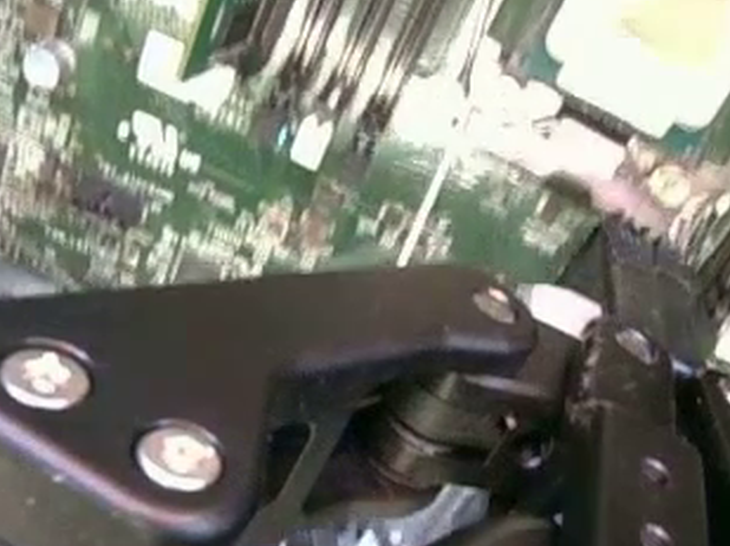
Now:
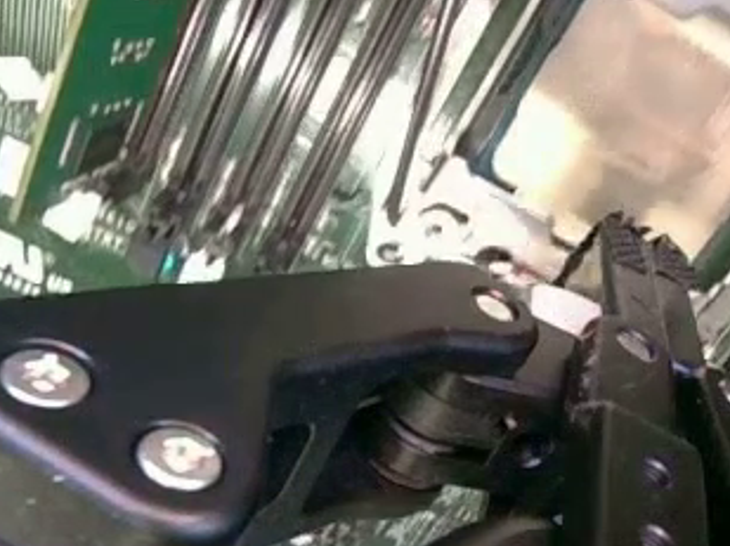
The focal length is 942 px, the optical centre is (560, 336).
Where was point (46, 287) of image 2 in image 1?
[179, 164]
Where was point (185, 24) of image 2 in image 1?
out of view
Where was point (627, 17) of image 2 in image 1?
out of view
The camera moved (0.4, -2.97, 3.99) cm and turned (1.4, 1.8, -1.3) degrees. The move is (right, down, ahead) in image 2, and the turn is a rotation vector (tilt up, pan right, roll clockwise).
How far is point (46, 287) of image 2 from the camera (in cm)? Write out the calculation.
In image 1: (179, 164)
Lens distortion: small
Without the rotation = (179, 164) rotated by (-1.4, -1.8, 1.3) degrees = (150, 177)
Disparity in y = 177 - 287 = -110 px
Pixels from centre = 177 - 336 = -159 px
Depth = (focal length * move down - pixels from centre * move ahead) / disparity = (942 * (-2.97) - (-159) * 3.99) / (-110) = (-2797.74 - (-634.41)) / (-110) = -2163.33 / (-110) = 19.7 cm
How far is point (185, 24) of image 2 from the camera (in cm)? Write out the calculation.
In image 1: out of view, so can't triangulate
Estimated depth ~ 15.6 cm
